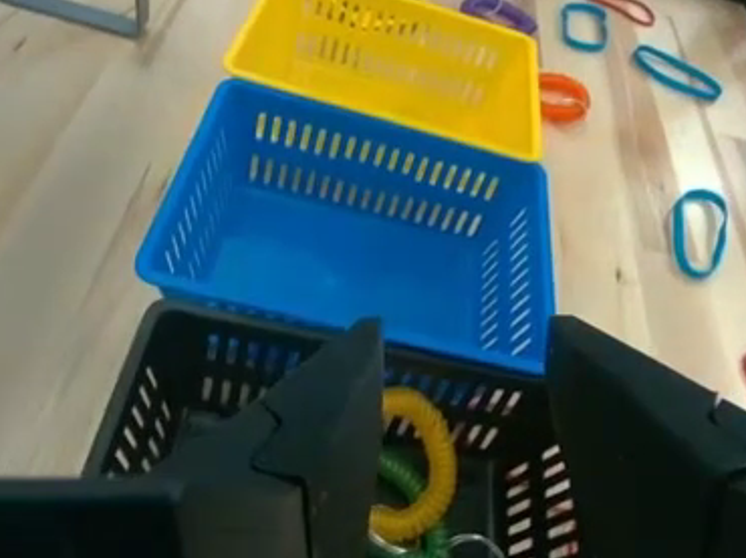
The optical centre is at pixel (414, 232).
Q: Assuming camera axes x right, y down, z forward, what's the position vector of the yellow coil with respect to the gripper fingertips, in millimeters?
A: [-14, 82, 115]
